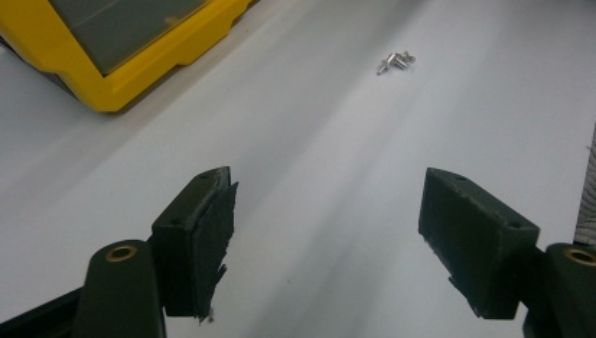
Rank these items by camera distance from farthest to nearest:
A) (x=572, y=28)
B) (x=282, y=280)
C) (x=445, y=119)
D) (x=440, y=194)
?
(x=572, y=28) > (x=445, y=119) > (x=282, y=280) > (x=440, y=194)

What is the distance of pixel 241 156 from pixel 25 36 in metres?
0.130

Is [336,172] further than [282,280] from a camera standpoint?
Yes

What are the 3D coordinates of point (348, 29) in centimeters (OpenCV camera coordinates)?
(4.6, -12.7, 28.4)

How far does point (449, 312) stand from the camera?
0.166 meters

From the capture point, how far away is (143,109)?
240 mm

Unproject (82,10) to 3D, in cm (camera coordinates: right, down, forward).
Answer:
(-12.4, -9.1, 18.1)

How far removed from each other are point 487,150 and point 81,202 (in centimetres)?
27.5

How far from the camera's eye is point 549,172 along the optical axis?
20.8 centimetres

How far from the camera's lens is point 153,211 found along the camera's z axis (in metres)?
0.198

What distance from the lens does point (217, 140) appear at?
0.737 feet

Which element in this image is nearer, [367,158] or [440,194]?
[440,194]

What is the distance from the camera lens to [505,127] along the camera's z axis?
0.747 ft

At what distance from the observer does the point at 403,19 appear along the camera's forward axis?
291mm

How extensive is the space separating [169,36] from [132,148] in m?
0.089

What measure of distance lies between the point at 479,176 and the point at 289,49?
18.0 cm

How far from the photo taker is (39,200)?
0.667 feet

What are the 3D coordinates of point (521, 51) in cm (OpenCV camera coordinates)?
(19.4, -10.2, 26.8)

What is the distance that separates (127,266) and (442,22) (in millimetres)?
322

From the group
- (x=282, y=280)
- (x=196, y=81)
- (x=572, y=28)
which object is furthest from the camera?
(x=572, y=28)

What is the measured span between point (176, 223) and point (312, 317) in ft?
0.404

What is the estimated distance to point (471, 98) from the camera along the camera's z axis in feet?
0.793

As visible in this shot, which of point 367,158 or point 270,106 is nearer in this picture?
point 367,158
